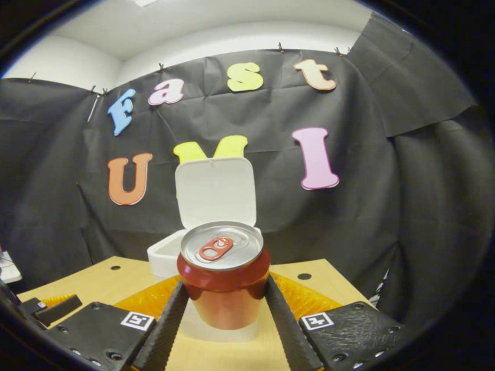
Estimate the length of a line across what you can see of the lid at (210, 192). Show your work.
True size ≈ 18.8 cm
Endpoints: (177, 195), (254, 190)
Size in pixels = sqrt((254 - 177)^2 + (195 - 190)^2) = 77 px
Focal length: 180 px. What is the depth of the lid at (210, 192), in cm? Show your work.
Distance = focal length * true size / size in pixels = 180 * 18.8 / 77 = 43.9 cm
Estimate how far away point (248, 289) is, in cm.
9.7
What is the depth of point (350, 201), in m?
0.64
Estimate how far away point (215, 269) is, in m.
0.09
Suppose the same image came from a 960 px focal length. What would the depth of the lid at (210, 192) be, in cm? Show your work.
Distance = focal length * true size / size in pixels = 960 * 18.8 / 77 = 234.4 cm
